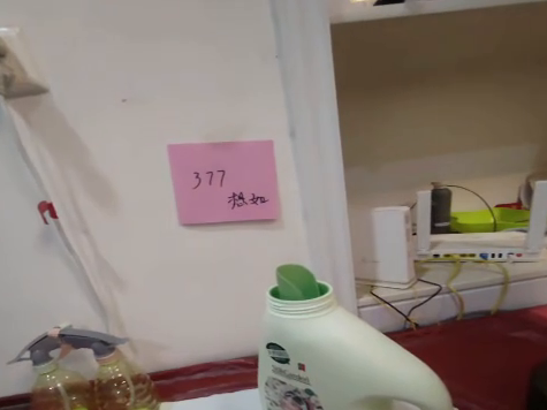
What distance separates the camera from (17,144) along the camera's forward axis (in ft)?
1.441

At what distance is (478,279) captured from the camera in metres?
0.636

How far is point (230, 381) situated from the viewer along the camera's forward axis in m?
0.481

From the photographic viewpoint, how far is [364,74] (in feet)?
2.733

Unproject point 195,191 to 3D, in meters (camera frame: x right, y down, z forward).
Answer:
(-0.107, -0.022, 0.496)

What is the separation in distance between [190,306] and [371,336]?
1.092 feet

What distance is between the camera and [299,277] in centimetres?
29.8

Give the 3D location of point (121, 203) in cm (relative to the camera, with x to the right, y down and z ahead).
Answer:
(-20.7, -0.2, 48.3)

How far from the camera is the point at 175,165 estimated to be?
0.487 m

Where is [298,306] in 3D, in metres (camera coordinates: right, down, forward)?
(0.020, 0.109, 0.282)

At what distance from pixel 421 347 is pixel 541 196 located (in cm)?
38.4

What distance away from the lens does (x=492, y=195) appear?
1064 millimetres

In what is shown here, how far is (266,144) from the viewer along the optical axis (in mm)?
508

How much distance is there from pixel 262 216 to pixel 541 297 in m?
0.557

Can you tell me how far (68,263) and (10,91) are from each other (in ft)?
0.916

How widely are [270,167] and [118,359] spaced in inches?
15.29

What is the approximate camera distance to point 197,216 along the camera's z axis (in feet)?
1.650
